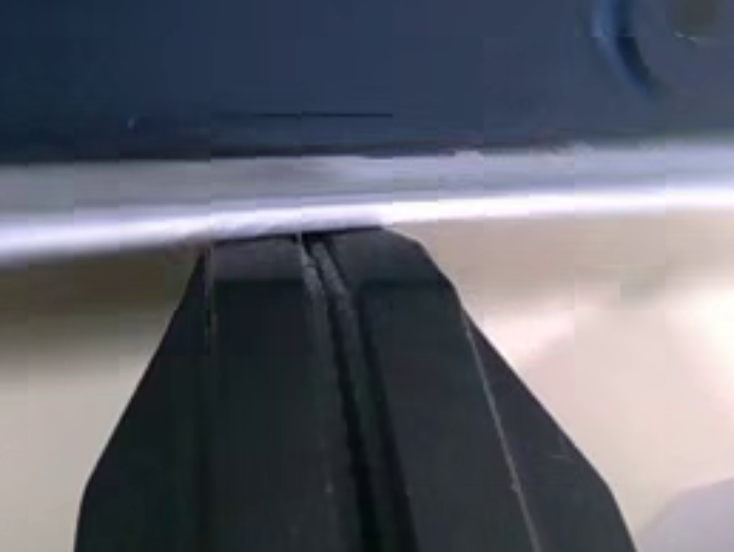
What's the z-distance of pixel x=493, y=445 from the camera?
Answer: That's 6.8 cm.
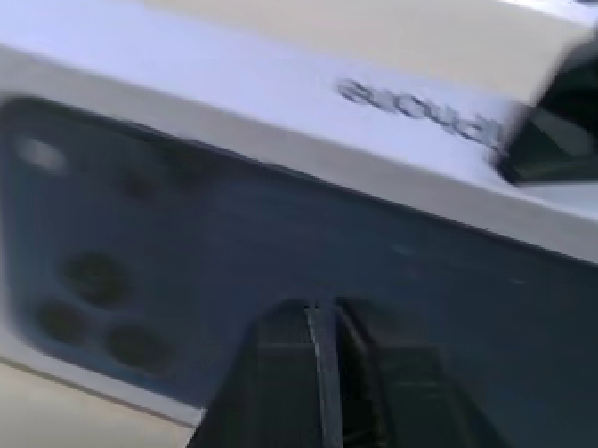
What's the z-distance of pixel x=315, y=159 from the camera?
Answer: That's 12.2 cm.
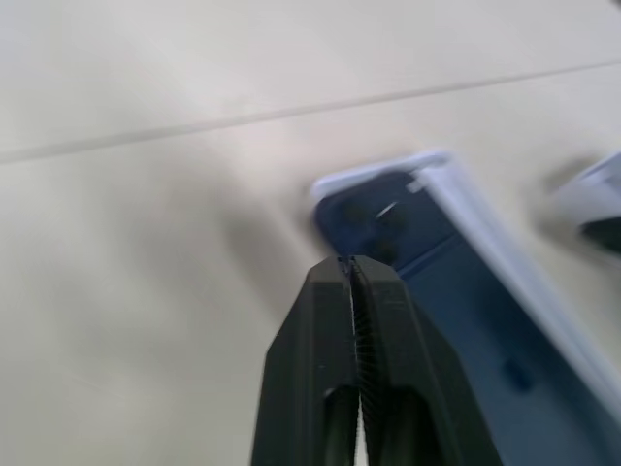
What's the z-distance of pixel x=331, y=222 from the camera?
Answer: That's 18.1 cm.
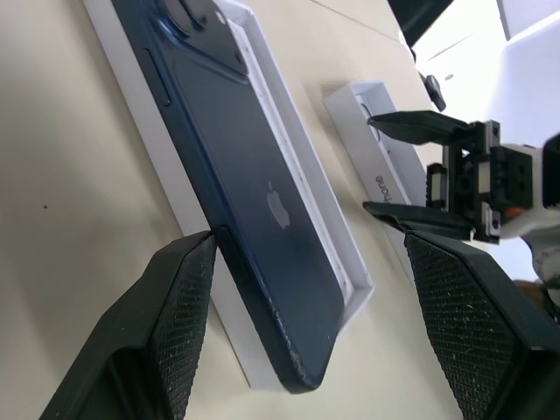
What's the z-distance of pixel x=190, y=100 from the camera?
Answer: That's 10.7 cm.
